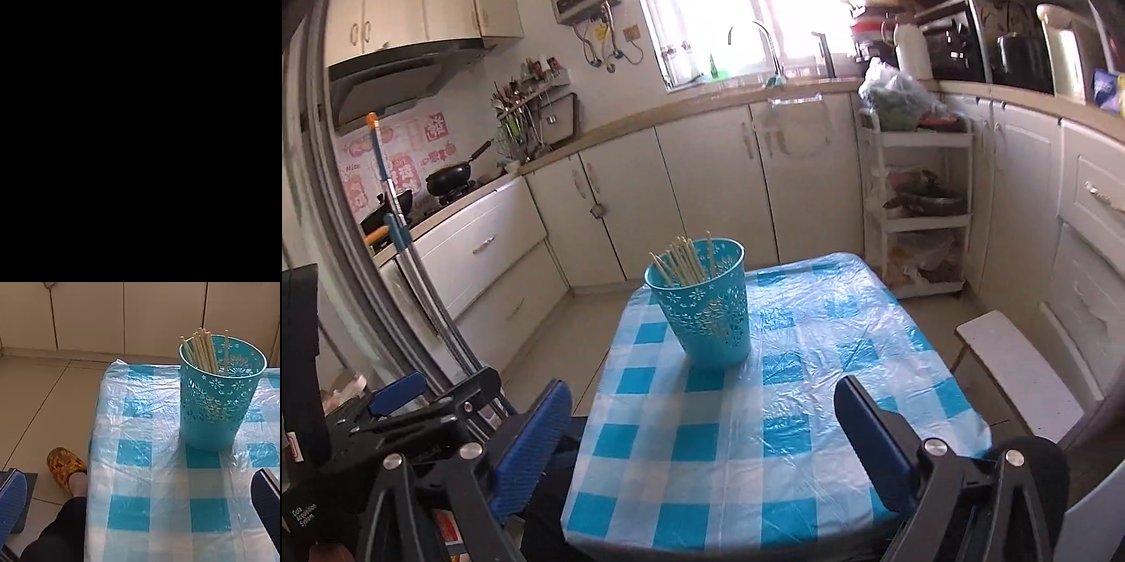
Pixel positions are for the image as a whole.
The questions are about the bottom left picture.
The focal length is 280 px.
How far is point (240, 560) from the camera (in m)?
0.287
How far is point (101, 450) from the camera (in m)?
0.445
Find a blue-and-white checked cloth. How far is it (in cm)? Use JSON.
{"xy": [162, 529], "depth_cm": 33.4}
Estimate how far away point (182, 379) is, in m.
0.408
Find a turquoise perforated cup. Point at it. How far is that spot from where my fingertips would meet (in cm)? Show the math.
Where the fingertips would meet: pixel (136, 465), depth ≈ 13.1 cm
Turquoise perforated cup: pixel (219, 400), depth ≈ 37.2 cm
Ahead = object depth - fingertip depth = 37.2 - 13.1 = 24.1 cm
Right of the fingertips ≈ 11.3 cm
Down from the fingertips ≈ -2.4 cm
Distance = √(ahead² + right² + down²) = √(24.1² + 11.3² + (-2.4)²) = 26.7 cm
